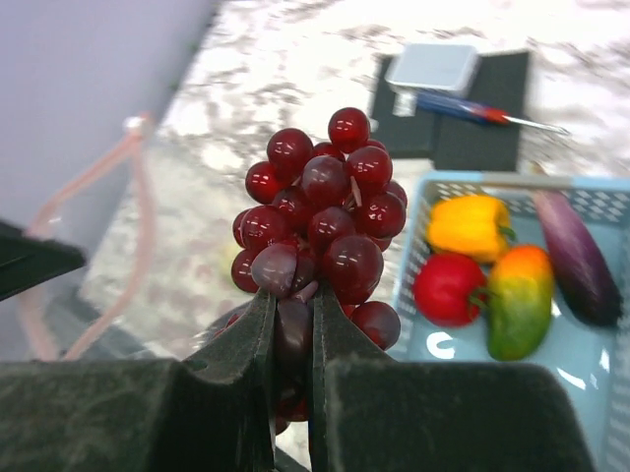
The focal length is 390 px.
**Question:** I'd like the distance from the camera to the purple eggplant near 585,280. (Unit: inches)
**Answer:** Looks like 14.0 inches.

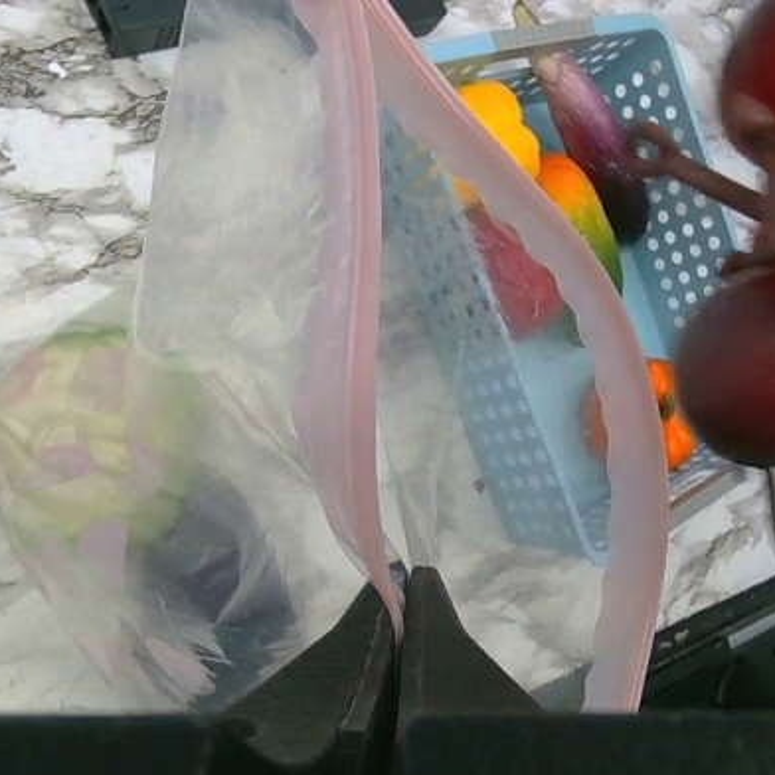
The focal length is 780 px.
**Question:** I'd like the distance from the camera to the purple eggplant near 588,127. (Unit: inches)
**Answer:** Looks like 18.8 inches.

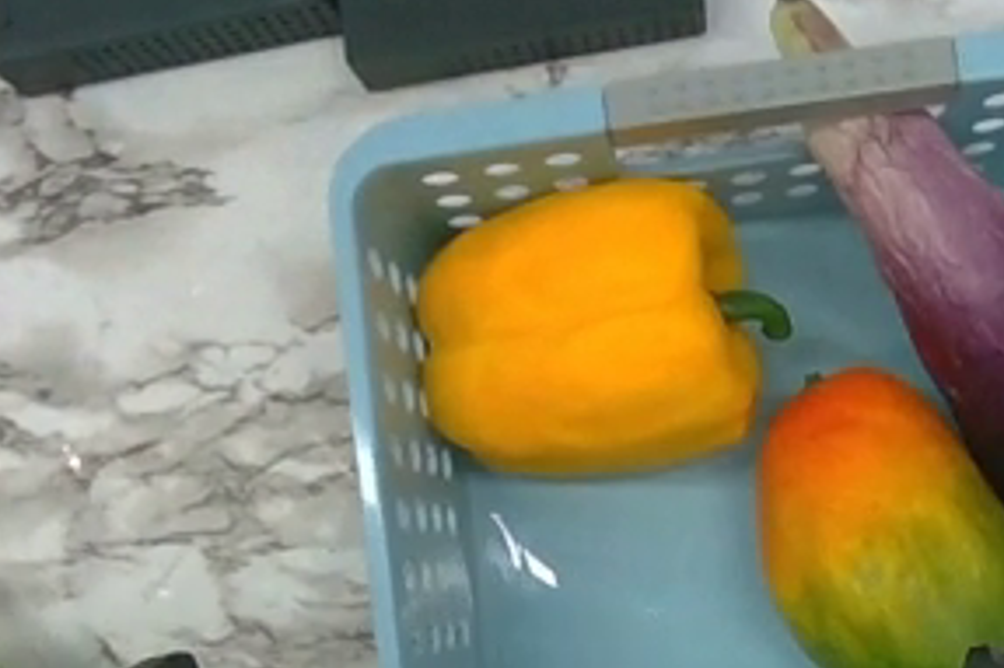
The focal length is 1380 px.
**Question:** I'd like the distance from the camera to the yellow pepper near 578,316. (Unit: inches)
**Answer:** Looks like 12.7 inches.

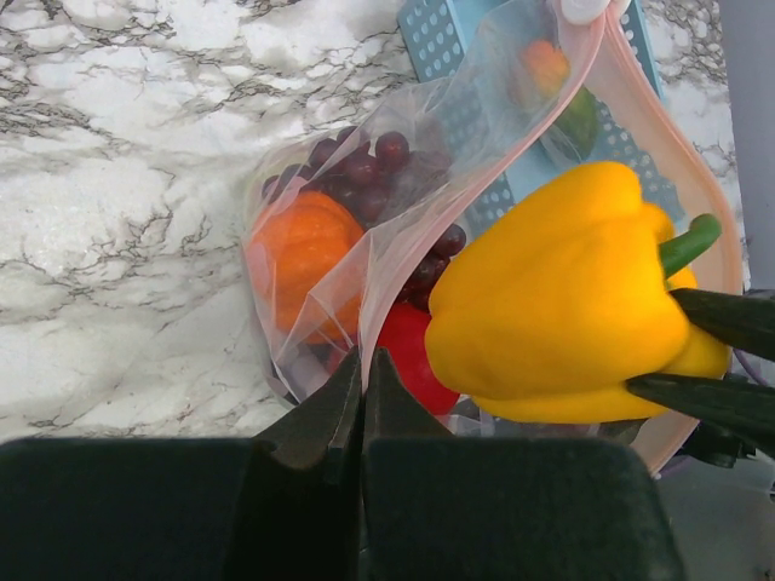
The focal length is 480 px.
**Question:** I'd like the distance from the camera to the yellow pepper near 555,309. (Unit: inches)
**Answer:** Looks like 4.7 inches.

